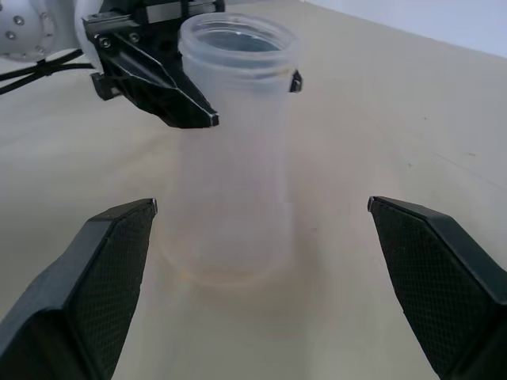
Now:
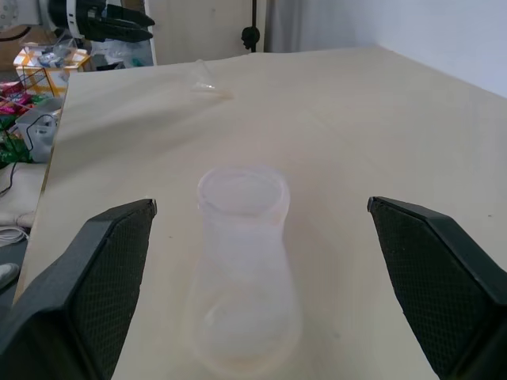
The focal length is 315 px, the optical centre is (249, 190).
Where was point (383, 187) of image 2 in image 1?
[319, 108]
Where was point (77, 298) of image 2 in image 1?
on the gripper
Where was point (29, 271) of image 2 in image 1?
out of view
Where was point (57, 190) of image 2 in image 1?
out of view
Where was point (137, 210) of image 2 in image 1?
on the gripper
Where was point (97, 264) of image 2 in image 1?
on the gripper
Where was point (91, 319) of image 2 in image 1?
on the gripper
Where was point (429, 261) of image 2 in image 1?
on the gripper
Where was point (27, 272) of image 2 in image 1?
out of view
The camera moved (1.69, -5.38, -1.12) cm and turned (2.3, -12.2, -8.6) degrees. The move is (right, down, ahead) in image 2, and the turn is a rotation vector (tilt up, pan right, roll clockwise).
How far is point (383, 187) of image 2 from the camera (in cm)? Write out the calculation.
Same point in image 1: (319, 108)
Lens distortion: small
Without the rotation = (319, 108) rotated by (-2.3, 12.2, 8.6) degrees = (405, 133)
Shift in y = 133 - 187 = -54 px
Pixels from centre = 133 - 190 = -57 px
Depth = (focal length · move down - pixels from centre · move ahead) / shift = (315 · (-5.38) - (-57) · (-1.12)) / (-54) = (-1694.7 - 63.84) / (-54) = -1758.54 / (-54) = 32.6 cm
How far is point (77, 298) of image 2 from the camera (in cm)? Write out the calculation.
Same point in image 1: it moves with the camera, so can't triangulate
Depth ≈ 5.6 cm
